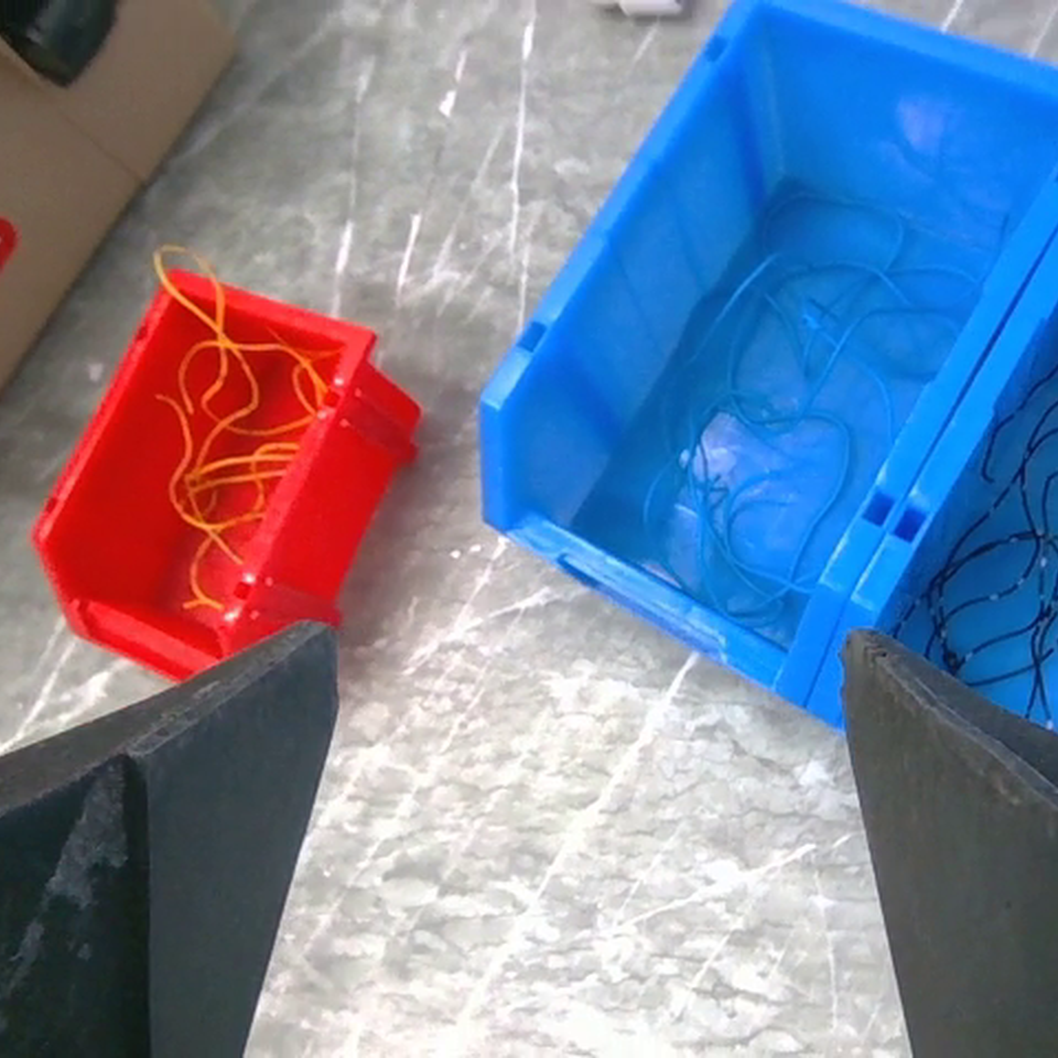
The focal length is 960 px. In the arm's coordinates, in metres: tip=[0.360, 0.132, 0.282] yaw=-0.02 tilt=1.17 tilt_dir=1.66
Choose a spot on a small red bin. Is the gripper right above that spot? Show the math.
Small red bin: at (113, 538)
Going straight down, the gripper lands at: (773, 744)
Error right in the image: about -0.306 m
Error up in the image: about 0.098 m
Image right, in the arm's axes = (cos(yaw), sin(yaw)) = (cos(-0.02), sin(-0.02)) = (1.000, -0.020)
Image up, in the arm's axes = (-sin(yaw), cos(yaw)) = (0.020, 1.000)
Move = error right * image right + error up * image up = -0.306 * (1.000, -0.020) + 0.098 * (0.020, 1.000) = (-0.304, 0.104) m
Goal = tip + move = (0.360, 0.132) + (-0.304, 0.104) = (0.056, 0.236) m
Length of the move = sqrt((-0.304)^2 + 0.104^2) = 0.321 m
Lined up (within 0.02 m)? 0.321 >= 0.02, so no
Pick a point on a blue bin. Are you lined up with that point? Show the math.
Blue bin: at (737, 369)
Going straight down, the gripper lands at: (773, 744)
Error right in the image: about -0.008 m
Error up in the image: about 0.172 m
Image right, in the arm's axes = (cos(yaw), sin(yaw)) = (cos(-0.02), sin(-0.02)) = (1.000, -0.020)
Image up, in the arm's axes = (-sin(yaw), cos(yaw)) = (0.020, 1.000)
Move = error right * image right + error up * image up = -0.008 * (1.000, -0.020) + 0.172 * (0.020, 1.000) = (-0.005, 0.172) m
Goal = tip + move = (0.360, 0.132) + (-0.005, 0.172) = (0.355, 0.304) m
Length of the move = sqrt((-0.005)^2 + 0.172^2) = 0.172 m
Lined up (within 0.02 m)? 0.172 >= 0.02, so no
